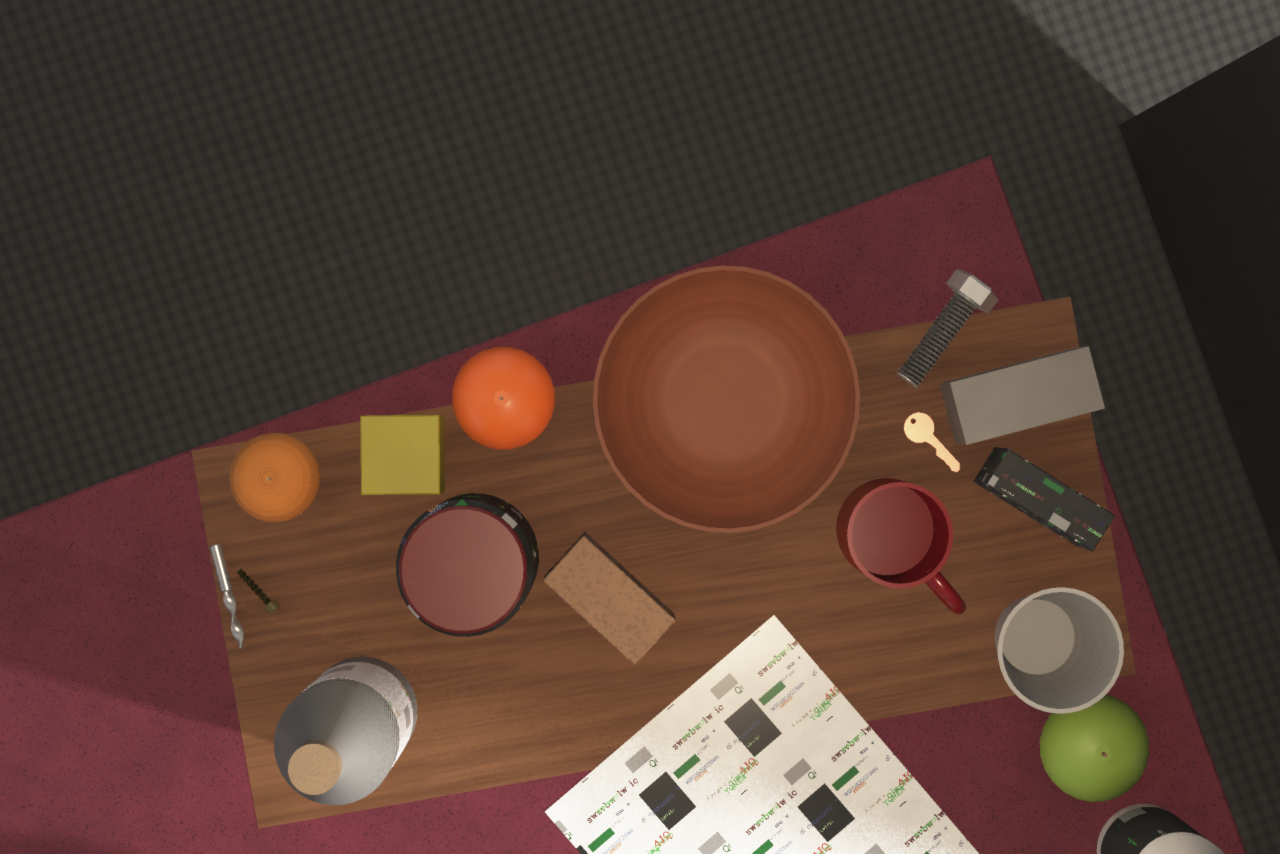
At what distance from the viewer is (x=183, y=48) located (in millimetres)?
2536

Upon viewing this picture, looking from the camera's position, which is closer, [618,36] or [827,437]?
[827,437]

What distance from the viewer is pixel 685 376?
189.4cm

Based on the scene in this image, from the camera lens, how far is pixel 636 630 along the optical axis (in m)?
1.835

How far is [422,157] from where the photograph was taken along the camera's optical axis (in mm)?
2538

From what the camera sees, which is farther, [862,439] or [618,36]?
[618,36]

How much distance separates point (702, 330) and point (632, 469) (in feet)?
0.359

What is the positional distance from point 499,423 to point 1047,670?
419 mm

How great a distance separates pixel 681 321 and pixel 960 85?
748 mm

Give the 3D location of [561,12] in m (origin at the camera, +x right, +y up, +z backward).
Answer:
(-0.073, 0.385, -2.537)

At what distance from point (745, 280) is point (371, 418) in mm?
271

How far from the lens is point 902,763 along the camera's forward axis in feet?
6.239

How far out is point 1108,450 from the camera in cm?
254.4

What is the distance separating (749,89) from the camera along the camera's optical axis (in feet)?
8.331

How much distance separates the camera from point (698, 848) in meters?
1.901

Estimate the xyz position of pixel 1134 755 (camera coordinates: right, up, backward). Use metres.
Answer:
(0.333, -0.221, -1.840)

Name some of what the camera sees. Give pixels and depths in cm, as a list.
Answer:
- cup (1059, 649): 189.7 cm
- jar (467, 564): 174.8 cm

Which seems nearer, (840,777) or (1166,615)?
(840,777)
